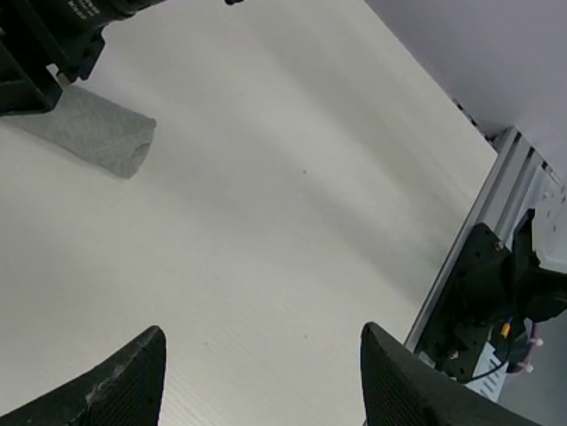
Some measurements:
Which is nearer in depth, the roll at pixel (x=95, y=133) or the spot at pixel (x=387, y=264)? The roll at pixel (x=95, y=133), I think.
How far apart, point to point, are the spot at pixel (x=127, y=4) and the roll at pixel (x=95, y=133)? ~14.4 centimeters
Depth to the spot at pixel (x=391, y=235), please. Roughly 59.5 centimeters.
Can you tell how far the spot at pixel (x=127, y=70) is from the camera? About 48.9 centimeters from the camera.
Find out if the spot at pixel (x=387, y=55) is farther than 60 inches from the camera nope
